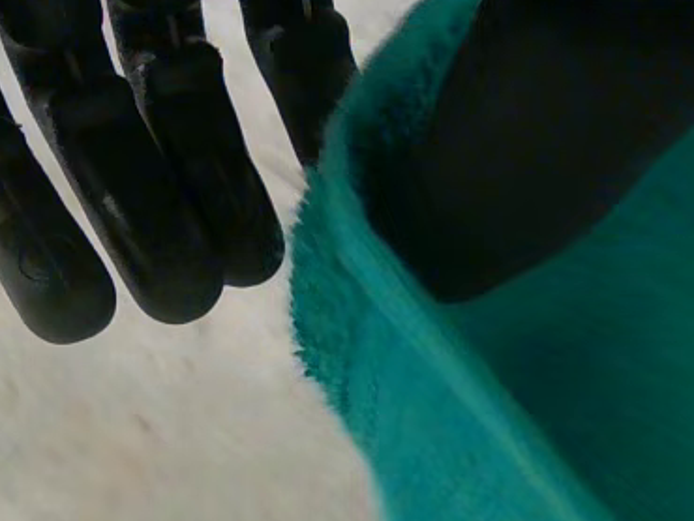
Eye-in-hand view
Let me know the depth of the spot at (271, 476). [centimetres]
57.8

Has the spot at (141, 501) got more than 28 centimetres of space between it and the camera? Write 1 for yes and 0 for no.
1

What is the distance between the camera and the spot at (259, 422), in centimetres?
59.9

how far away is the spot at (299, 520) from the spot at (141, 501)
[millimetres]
132

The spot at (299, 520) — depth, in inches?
22.1

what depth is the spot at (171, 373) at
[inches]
24.4

